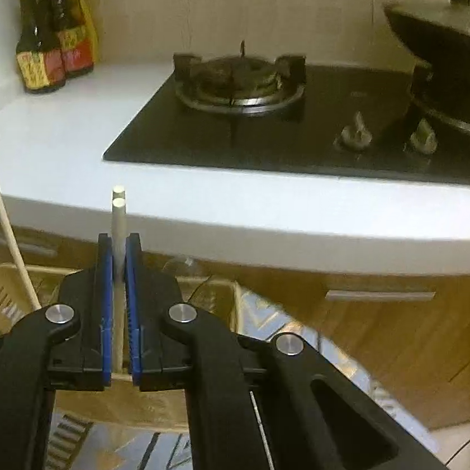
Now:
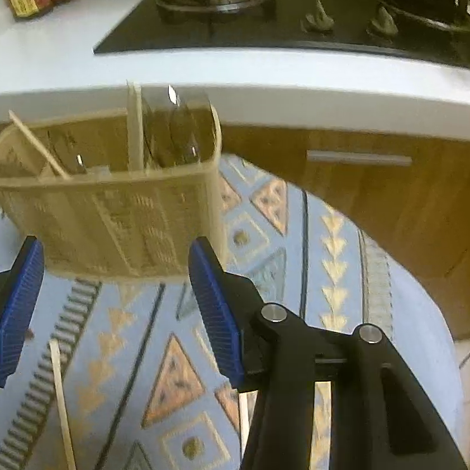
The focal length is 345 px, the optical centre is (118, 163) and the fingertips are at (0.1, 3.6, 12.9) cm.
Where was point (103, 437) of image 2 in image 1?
out of view
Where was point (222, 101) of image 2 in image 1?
[242, 245]
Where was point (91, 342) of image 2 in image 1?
out of view
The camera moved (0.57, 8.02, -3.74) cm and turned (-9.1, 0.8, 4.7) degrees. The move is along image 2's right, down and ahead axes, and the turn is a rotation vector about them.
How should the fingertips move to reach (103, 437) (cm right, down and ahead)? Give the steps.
Same point in image 1: out of view, so can't triangulate
Depth by eye ~ 21.0 cm
Right of the camera ~ -1.2 cm
Down from the camera ~ 21.7 cm
Offset = (right, down, depth) - fingertips = (-1.2, 21.7, 21.0) - (0.1, 3.6, 12.9) = (-1.3, 18.1, 8.1) cm
Would the fingertips close on that exact spot? no
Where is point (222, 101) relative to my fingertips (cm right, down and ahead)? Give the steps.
Same point in image 1: (242, 245)
Lens distortion: too large to triangulate
Depth by eye ~ 34.2 cm
Right of the camera ~ 10.8 cm
Down from the camera ~ -6.5 cm
Offset = (right, down, depth) - fingertips = (10.8, -6.5, 34.2) - (0.1, 3.6, 12.9) = (10.7, -10.1, 21.3) cm
Would the fingertips close on that exact spot? no
